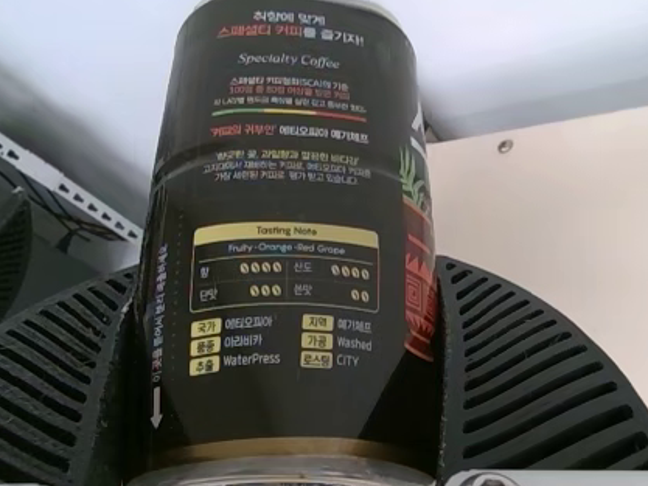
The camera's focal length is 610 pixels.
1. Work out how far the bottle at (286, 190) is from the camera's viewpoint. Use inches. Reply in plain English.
The distance between the lens and the bottle at (286, 190) is 4.0 in.
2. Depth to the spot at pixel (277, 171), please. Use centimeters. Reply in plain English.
The spot at pixel (277, 171) is at a depth of 10.4 cm.
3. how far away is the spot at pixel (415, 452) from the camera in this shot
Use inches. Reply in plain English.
The distance between the lens and the spot at pixel (415, 452) is 3.7 in.
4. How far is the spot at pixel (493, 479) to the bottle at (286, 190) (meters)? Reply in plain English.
The bottle at (286, 190) lies at a distance from the spot at pixel (493, 479) of about 0.057 m.
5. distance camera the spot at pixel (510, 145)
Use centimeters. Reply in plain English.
Relative to the camera, the spot at pixel (510, 145) sits at a depth of 54.2 cm.
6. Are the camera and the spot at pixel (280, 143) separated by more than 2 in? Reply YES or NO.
YES
